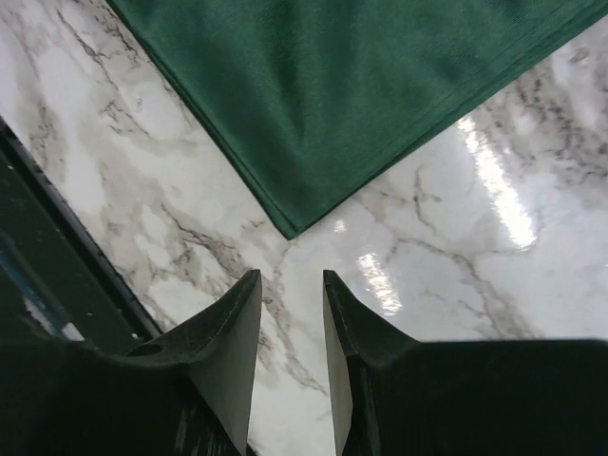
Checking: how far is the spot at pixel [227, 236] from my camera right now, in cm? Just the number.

21.9

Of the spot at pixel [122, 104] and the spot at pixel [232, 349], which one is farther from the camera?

spot at pixel [122, 104]

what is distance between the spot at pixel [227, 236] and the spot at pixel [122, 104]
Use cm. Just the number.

9.3

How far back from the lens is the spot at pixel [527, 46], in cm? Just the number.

14.9

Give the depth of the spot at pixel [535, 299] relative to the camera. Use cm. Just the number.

19.2

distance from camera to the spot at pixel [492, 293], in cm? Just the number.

19.6

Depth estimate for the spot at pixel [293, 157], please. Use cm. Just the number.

18.6

